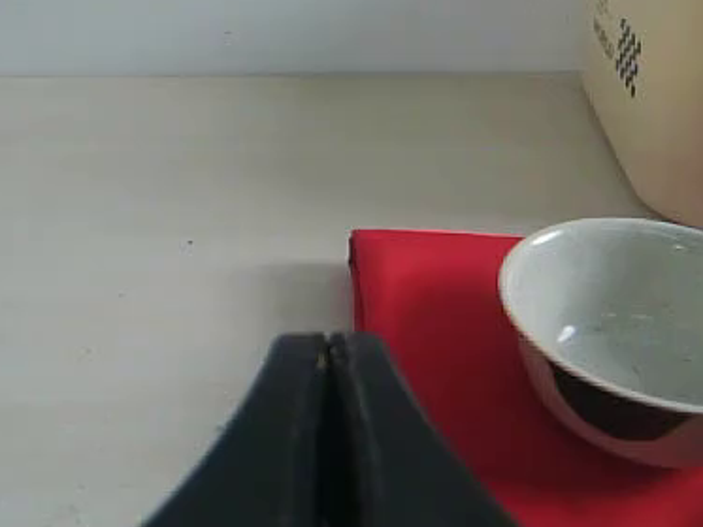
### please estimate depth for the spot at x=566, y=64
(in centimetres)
66.9

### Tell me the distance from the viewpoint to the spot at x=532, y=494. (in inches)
13.7

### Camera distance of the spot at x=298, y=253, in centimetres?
48.3

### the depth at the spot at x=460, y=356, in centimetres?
40.1

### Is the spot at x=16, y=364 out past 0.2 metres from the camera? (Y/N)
Y.

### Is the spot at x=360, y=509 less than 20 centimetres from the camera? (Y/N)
Y.

